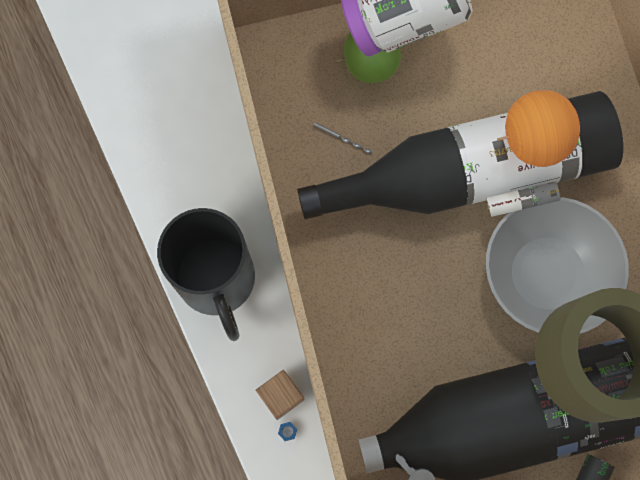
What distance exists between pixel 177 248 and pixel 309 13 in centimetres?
28.9

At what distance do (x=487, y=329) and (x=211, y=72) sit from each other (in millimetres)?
378

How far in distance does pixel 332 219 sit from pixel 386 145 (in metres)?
0.093

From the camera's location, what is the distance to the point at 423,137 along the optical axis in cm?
90.9

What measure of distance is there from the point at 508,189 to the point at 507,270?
0.080 metres

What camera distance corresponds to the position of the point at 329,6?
101.1 cm

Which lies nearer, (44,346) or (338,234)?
(338,234)

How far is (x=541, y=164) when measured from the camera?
2.802ft

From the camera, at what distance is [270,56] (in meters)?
0.999

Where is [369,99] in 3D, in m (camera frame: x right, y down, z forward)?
(0.050, -0.142, 0.987)

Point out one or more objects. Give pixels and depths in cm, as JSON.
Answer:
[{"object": "mug", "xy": [207, 264], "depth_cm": 94.7}]

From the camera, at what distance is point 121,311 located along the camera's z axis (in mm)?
1768

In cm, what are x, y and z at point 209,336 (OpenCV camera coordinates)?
(-10.5, 9.2, 93.4)

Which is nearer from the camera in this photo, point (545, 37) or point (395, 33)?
point (395, 33)

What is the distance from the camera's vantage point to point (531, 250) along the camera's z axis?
945mm

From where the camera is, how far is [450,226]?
0.955 metres

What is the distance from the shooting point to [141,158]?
0.977 metres
